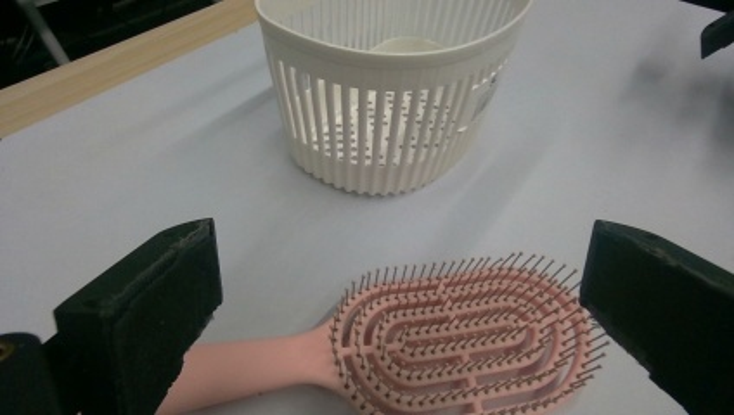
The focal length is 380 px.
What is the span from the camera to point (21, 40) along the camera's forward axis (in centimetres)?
132.7

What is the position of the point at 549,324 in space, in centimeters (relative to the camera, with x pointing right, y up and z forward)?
(8.9, -5.7, 18.3)

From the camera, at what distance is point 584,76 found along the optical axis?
33.3 cm

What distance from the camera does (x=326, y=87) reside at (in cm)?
17.4

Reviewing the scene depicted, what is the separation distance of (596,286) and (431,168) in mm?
148

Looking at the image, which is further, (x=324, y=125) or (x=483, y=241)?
(x=483, y=241)

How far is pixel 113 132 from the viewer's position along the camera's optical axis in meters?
0.260

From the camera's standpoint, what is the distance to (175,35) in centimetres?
37.5

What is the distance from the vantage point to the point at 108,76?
32.9cm

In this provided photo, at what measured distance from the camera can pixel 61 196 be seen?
226 millimetres

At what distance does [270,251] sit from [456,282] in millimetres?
103

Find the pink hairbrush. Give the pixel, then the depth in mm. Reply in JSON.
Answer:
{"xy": [450, 341], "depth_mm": 176}

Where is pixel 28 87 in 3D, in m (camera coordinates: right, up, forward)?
(-0.283, 0.101, 0.312)

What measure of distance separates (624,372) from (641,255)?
5.87 inches

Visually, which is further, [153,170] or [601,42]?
[601,42]

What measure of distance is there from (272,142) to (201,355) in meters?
0.151

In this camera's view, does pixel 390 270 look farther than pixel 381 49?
No

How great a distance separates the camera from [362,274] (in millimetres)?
206
